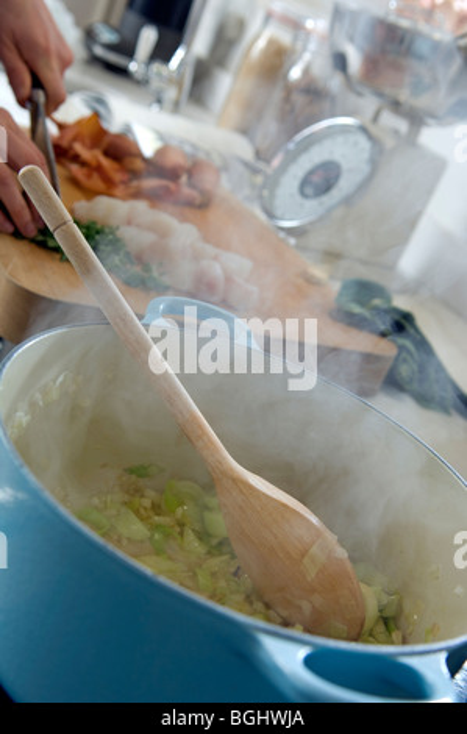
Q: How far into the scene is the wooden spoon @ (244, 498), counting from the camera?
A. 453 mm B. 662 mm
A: B.
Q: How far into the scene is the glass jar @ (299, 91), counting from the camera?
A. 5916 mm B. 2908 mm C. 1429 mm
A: C.
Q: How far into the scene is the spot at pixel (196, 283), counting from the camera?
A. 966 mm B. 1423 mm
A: A.
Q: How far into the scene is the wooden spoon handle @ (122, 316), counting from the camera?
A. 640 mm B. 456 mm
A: A.
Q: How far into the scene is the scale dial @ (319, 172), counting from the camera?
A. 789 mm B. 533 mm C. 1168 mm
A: C.
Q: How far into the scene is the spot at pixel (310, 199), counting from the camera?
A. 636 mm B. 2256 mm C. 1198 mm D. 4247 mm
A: C.
